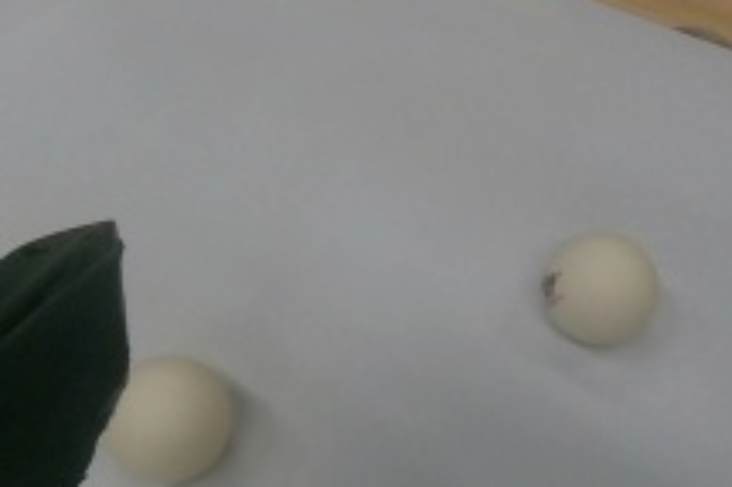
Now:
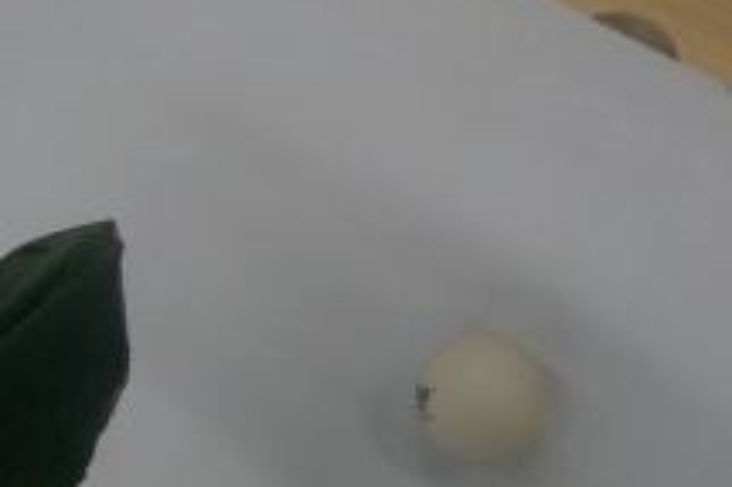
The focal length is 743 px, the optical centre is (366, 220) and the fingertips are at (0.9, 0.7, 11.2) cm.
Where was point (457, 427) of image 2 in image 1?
[582, 305]
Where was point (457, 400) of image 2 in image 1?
[581, 290]
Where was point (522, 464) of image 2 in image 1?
[631, 352]
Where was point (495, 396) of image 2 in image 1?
[612, 293]
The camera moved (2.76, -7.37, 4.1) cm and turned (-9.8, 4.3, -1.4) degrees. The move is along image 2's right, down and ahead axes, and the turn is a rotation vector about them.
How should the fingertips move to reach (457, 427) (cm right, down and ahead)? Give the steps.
In image 1: (582, 305)
Lens distortion: small
Corrected for the turn = (582, 305) rotated by (9.8, -4.3, 1.4) degrees = (521, 182)
Disparity in y = 182 − 427 = -245 px
Pixels from centre = 182 − 220 = -38 px
Depth = (focal length × move down − pixels from centre × move ahead) ÷ disparity = (743 × (-7.37) − (-38) × 4.1) ÷ (-245) = (-5475.91 − (-155.8)) ÷ (-245) = -5320.11 ÷ (-245) = 21.7 cm
Right of the camera = (x − centre x) × depth ÷ focal length = (457 − 366) × 21.7 ÷ 743 = 2.7 cm
Down from the camera = (y − centre y) × depth ÷ focal length = (427 − 220) × 21.7 ÷ 743 = 6.0 cm
From the fingertips = (right, down, depth) − fingertips = (2.7, 6.0, 21.7) − (0.9, 0.7, 11.2) = (1.8, 5.3, 10.5) cm
If I closed now, would that point be between the fingertips? no
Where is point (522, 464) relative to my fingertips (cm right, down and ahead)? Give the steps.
In image 1: (631, 352)
Lens distortion: small
Corrected for the turn = (631, 352) rotated by (9.8, -4.3, 1.4) degrees = (564, 227)
Disparity in y = 227 − 464 = -237 px
Pixels from centre = 227 − 220 = 7 px
Depth = (focal length × move down − pixels from centre × move ahead) ÷ disparity = (743 × (-7.37) − 7 × 4.1) ÷ (-237) = (-5475.91 − 28.7) ÷ (-237) = -5504.61 ÷ (-237) = 23.2 cm
Right of the camera = (x − centre x) × depth ÷ focal length = (522 − 366) × 23.2 ÷ 743 = 4.9 cm
Down from the camera = (y − centre y) × depth ÷ focal length = (464 − 220) × 23.2 ÷ 743 = 7.6 cm
From the fingertips = (right, down, depth) − fingertips = (4.9, 7.6, 23.2) − (0.9, 0.7, 11.2) = (4.0, 6.9, 12.0) cm
If I closed now, would that point be between the fingertips? no
